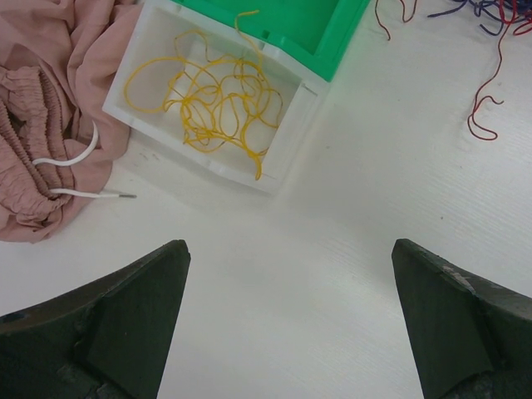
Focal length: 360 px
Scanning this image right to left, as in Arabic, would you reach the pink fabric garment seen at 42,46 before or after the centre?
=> After
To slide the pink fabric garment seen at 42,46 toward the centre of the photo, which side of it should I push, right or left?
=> Left
